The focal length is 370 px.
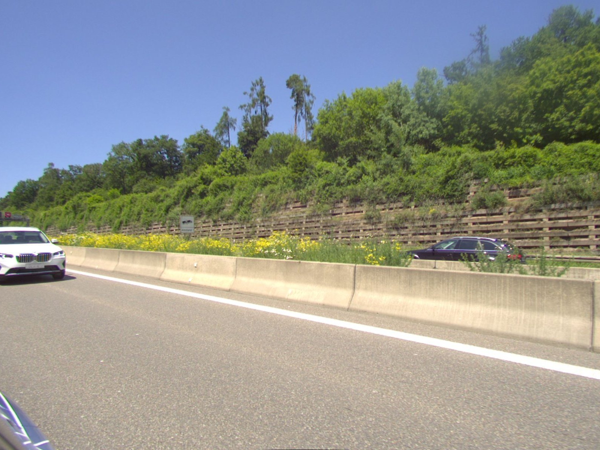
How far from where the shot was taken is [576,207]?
2346 cm

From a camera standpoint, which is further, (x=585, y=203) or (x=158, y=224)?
(x=158, y=224)

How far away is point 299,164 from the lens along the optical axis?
4110 centimetres

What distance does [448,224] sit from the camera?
28496 millimetres

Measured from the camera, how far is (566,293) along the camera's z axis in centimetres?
461

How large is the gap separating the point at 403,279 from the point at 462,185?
980 inches

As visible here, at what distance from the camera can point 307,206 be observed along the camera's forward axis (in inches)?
1554

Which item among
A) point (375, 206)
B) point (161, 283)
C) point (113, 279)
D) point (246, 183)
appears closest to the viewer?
point (161, 283)

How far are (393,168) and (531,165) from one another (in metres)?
10.5

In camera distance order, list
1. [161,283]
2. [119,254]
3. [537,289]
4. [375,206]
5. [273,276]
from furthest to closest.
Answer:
[375,206] → [119,254] → [161,283] → [273,276] → [537,289]

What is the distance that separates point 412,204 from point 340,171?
8856 mm

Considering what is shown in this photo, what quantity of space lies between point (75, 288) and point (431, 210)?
25381 millimetres

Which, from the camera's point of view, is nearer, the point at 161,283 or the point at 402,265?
the point at 402,265

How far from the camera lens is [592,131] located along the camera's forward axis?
89.7 feet

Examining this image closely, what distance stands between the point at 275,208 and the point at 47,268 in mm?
30783

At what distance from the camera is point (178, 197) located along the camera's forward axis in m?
58.5

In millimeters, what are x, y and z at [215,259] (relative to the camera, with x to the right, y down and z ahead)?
(-2191, 865, 9749)

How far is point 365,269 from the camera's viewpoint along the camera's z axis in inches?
263

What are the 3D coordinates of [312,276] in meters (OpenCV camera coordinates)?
(0.26, 0.99, 7.43)

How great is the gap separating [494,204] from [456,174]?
12.5 ft

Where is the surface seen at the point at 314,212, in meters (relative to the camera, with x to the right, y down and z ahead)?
(1.46, -1.21, 38.22)

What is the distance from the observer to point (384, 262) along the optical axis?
7.42 m

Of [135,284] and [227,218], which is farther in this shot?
[227,218]
